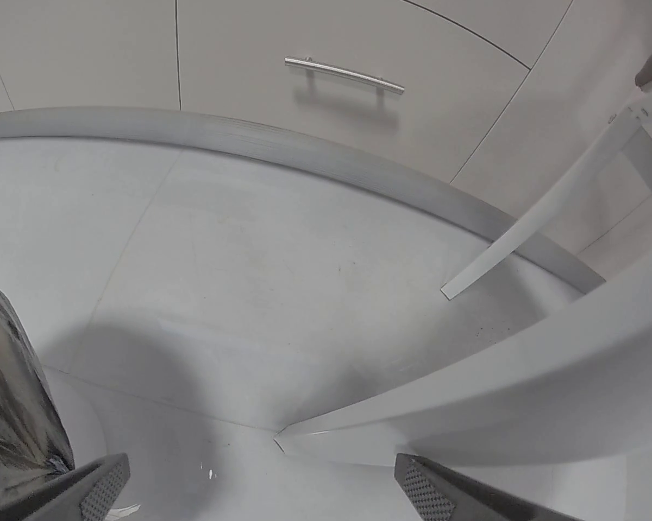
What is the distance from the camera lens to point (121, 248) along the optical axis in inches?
13.63

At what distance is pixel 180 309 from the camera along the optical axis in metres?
0.33

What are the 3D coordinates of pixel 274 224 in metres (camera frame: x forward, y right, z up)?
(0.457, -0.081, 0.059)

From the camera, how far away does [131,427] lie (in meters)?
0.22

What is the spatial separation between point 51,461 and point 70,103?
1.910 feet

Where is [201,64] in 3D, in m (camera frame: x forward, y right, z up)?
(0.347, -0.158, 0.290)

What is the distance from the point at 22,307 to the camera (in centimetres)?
24.1

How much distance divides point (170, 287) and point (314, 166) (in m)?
0.35

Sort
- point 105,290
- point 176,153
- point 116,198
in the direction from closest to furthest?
point 105,290 < point 116,198 < point 176,153

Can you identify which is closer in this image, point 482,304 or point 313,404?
point 313,404

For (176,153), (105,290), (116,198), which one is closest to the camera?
(105,290)

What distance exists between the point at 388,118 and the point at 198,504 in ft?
1.82

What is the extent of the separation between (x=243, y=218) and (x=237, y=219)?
0.033 ft

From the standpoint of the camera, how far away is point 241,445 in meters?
0.26

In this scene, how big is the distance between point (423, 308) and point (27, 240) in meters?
0.66

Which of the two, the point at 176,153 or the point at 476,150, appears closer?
the point at 476,150

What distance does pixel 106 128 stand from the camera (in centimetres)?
45.8

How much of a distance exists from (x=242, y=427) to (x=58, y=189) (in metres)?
0.53

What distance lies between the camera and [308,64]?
34.7 centimetres

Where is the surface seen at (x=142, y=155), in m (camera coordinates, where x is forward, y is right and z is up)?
(0.473, -0.345, 0.224)

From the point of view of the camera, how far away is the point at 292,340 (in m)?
0.35

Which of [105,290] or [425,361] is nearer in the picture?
[105,290]

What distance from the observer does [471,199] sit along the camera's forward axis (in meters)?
0.54
